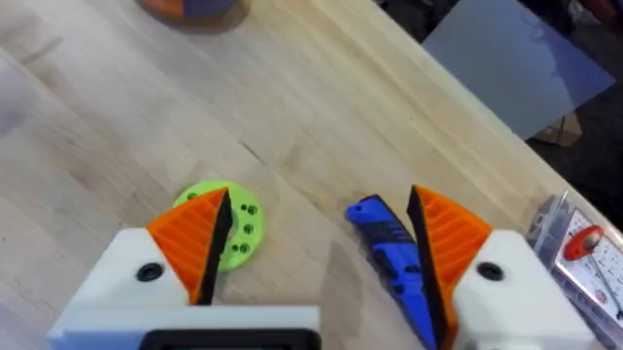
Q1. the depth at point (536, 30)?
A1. roughly 124.2 centimeters

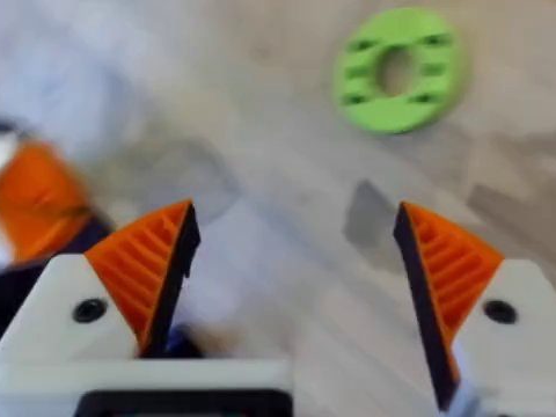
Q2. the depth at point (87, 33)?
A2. roughly 49.3 centimeters

